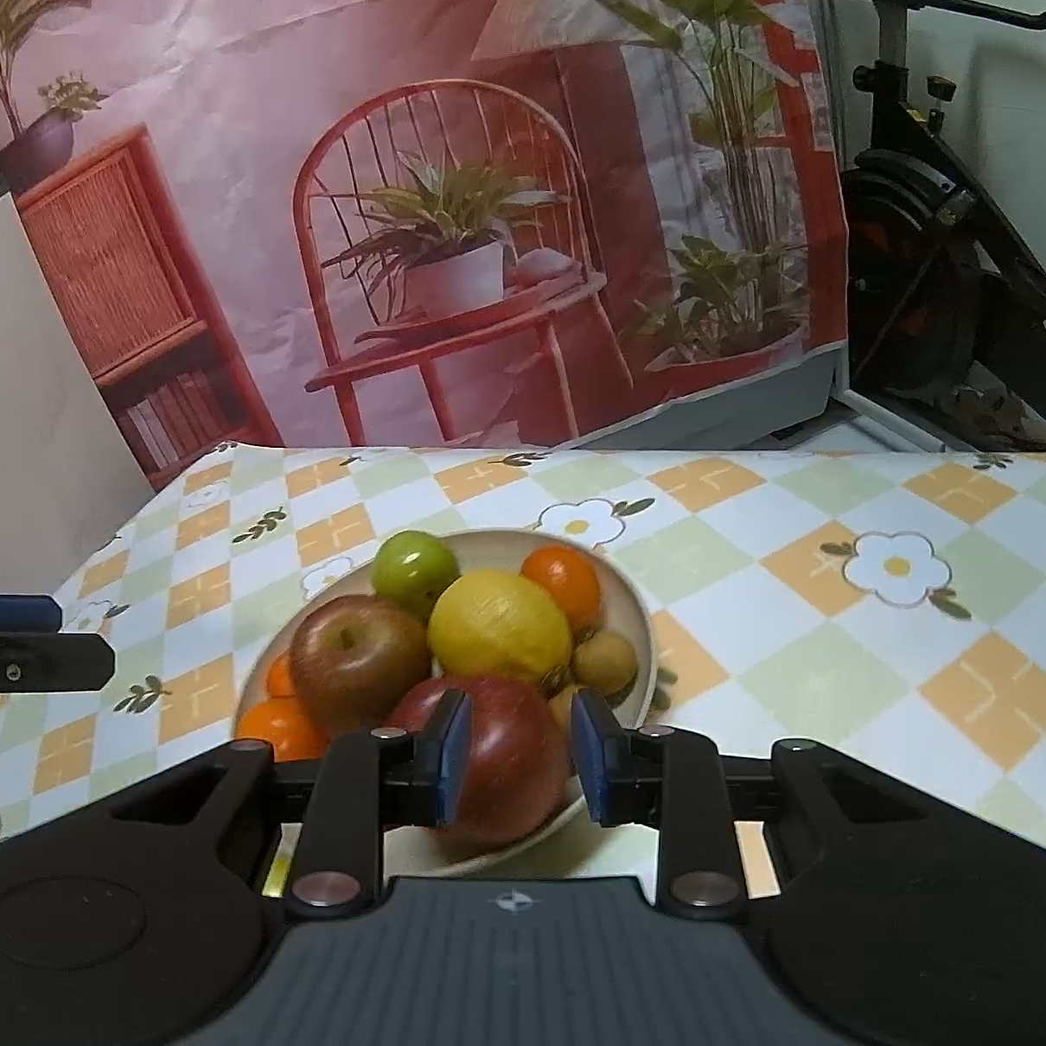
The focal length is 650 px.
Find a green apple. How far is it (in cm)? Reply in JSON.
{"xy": [415, 564], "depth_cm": 31.4}
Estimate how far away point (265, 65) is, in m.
0.60
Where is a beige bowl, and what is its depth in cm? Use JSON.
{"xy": [411, 850], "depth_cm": 22.5}
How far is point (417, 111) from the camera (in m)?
0.70
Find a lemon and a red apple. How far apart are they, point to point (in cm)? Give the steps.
Lemon: pixel (497, 623), depth ≈ 24.5 cm
Red apple: pixel (357, 651), depth ≈ 24.7 cm
Gap across the image ≈ 5.7 cm
Depth gap = 24.7 − 24.5 = 0.2 cm
Distance = √(gap across the image² + depth gap²) = √(5.7² + 0.2²) = 5.7 cm
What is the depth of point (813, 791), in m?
0.07
